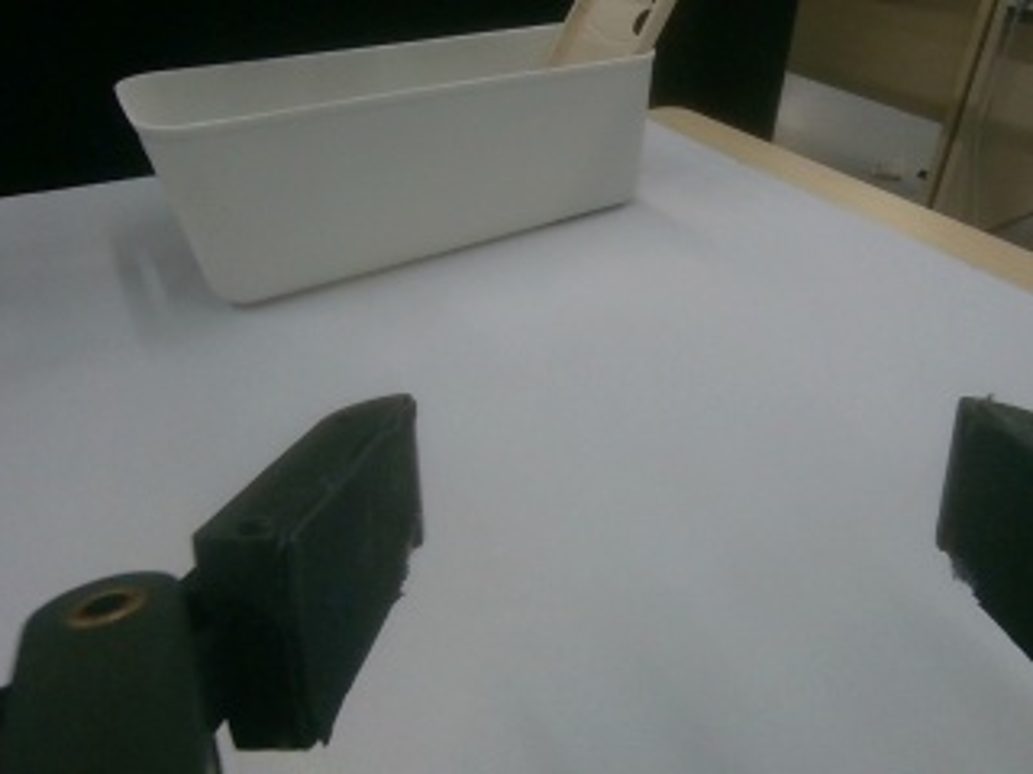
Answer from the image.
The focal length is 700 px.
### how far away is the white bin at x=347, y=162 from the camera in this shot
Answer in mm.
The distance from the camera to the white bin at x=347, y=162 is 342 mm.

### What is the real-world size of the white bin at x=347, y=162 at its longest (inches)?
The object referred to as the white bin at x=347, y=162 is roughly 10.1 in long.

